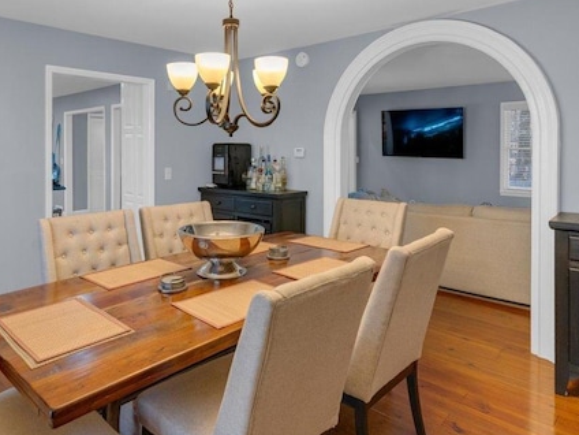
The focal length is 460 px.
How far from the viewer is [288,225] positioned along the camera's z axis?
405 cm

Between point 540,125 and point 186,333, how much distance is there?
8.57ft

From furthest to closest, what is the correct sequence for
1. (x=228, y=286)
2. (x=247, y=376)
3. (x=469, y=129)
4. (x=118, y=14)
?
(x=469, y=129) → (x=118, y=14) → (x=228, y=286) → (x=247, y=376)

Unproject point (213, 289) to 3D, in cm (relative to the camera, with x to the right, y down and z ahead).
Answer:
(-31, 29, 187)

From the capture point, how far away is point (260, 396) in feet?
3.92

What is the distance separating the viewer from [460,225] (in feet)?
13.4

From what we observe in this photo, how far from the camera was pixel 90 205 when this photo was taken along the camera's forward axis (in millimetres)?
7733

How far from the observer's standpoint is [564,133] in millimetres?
2937

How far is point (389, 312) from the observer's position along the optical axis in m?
1.73

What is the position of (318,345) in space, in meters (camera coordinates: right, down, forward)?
(0.08, 0.36, 1.32)

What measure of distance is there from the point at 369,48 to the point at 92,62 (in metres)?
2.26

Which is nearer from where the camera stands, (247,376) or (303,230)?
(247,376)

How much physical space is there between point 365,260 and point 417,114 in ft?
21.0

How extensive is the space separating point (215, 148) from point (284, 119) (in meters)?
0.79

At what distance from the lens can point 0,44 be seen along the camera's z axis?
10.1 feet

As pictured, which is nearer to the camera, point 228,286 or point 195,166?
point 228,286

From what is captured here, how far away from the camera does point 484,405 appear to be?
2.54 metres

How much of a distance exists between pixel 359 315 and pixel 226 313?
0.46 meters

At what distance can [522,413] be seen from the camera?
2.48 metres

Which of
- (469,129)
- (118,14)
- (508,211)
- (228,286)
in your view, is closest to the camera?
(228,286)

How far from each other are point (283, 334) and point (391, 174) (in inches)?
271

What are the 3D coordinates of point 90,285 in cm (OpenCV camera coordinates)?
(-84, 29, 189)
